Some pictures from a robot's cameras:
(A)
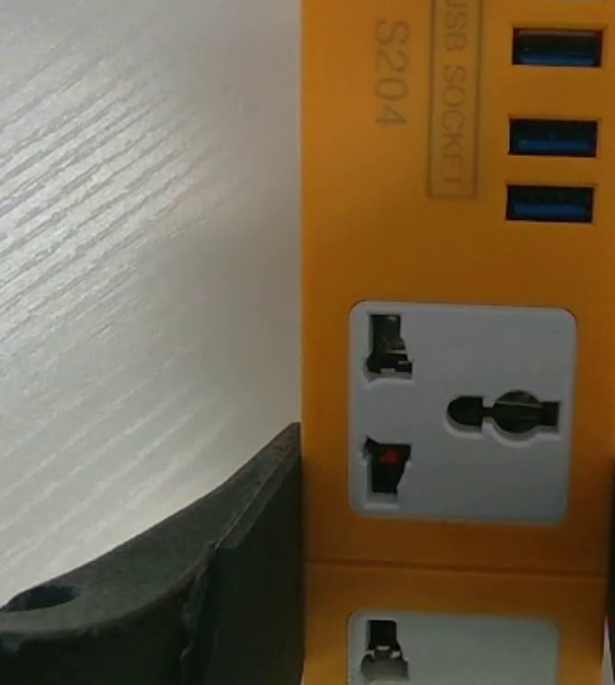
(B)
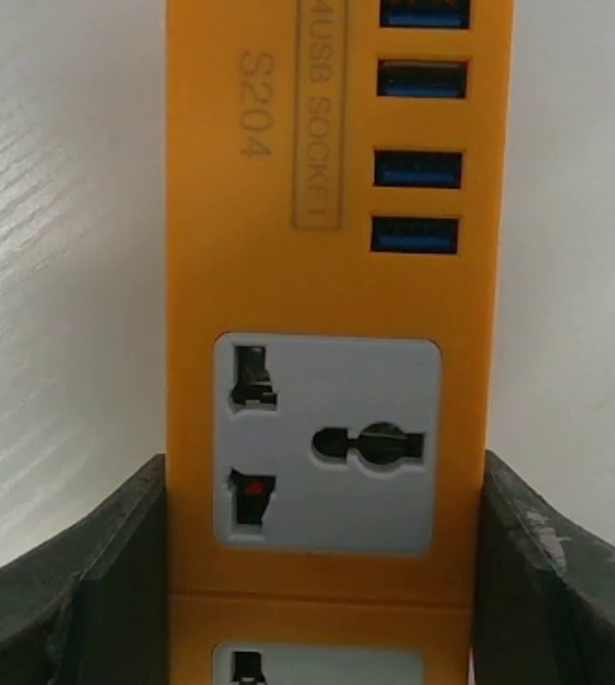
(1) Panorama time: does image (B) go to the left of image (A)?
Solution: no
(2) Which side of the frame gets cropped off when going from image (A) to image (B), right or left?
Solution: left
